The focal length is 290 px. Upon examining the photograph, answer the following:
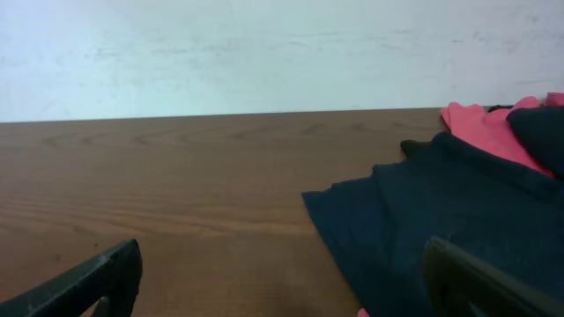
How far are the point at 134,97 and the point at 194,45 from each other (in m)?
0.188

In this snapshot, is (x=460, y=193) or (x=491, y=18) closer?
(x=460, y=193)

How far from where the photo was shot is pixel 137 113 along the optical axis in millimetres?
647

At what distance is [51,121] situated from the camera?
2.219ft

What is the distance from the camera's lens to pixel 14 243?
1.129 feet

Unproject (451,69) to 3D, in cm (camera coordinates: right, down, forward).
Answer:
(32.9, -16.9, 54.2)

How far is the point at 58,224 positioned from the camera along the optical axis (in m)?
0.367

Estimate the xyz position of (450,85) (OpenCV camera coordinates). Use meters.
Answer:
(0.337, -0.141, 0.558)

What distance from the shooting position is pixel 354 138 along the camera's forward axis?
0.505m

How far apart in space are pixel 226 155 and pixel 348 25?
12.69 inches

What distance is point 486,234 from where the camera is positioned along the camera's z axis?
0.927 feet

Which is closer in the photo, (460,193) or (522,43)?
(460,193)

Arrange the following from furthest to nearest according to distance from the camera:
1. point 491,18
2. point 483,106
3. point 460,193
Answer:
1. point 483,106
2. point 491,18
3. point 460,193

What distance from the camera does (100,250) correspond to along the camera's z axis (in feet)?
1.069

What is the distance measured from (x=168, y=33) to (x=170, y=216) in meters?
0.374

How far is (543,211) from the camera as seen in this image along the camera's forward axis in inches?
11.55

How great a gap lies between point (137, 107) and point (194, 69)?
169mm
